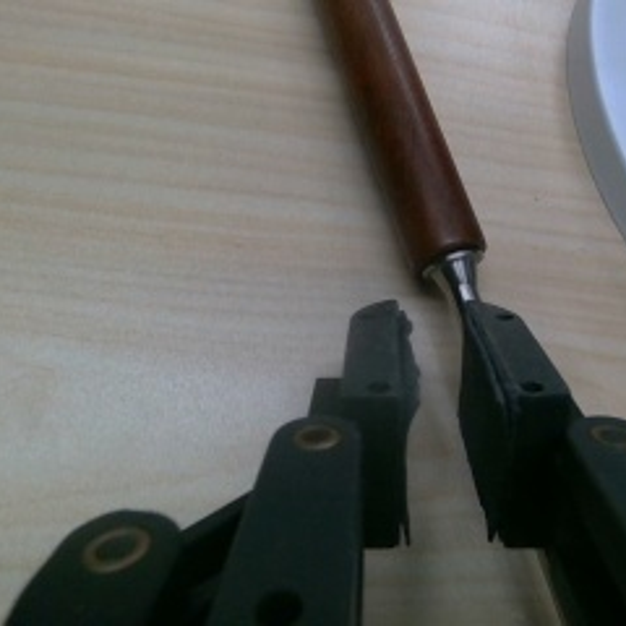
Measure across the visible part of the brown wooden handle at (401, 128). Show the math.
True span ≈ 1.6 cm
Edges: (370, 140), (434, 117)
Span in the image = √((434 - 370)² + (140 - 117)²) = 68 px
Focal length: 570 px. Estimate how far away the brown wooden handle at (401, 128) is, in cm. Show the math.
Depth = focal length · true span / span in the image = 570 · 1.6 / 68 = 13.4 cm
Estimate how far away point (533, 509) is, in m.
0.077
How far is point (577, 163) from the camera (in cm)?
15.7
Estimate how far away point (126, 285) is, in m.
0.124
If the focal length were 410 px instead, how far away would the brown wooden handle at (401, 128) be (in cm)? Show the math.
Depth = focal length · true span / span in the image = 410 · 1.6 / 68 = 9.6 cm
